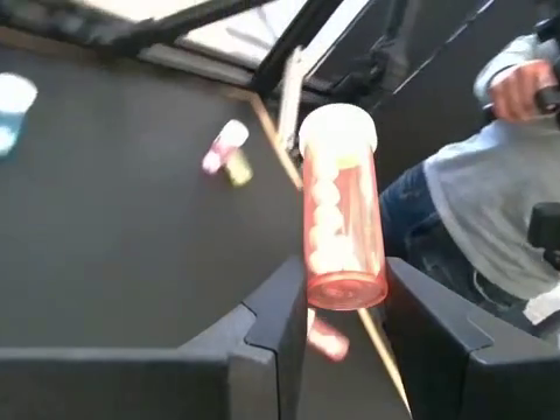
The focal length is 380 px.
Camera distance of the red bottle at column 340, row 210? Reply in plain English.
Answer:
Estimated at 10.9 centimeters.
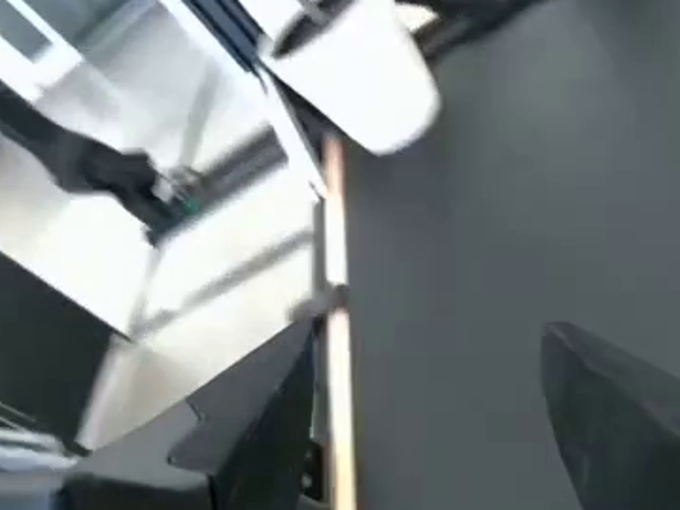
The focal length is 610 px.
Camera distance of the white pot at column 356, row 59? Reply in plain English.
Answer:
Estimated at 50.9 centimeters.
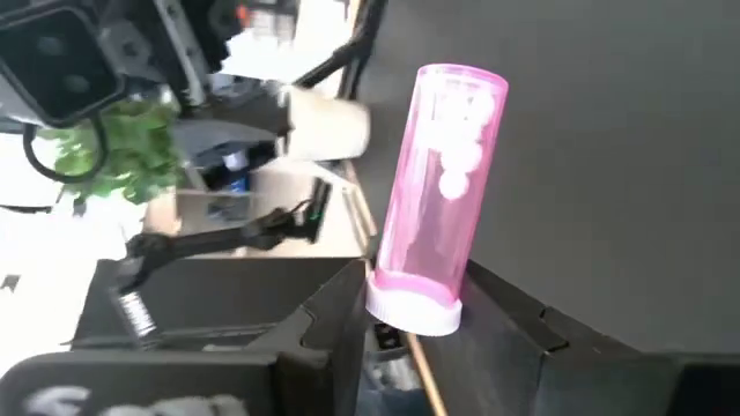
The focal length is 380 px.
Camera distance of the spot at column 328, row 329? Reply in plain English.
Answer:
Estimated at 6.4 centimeters.
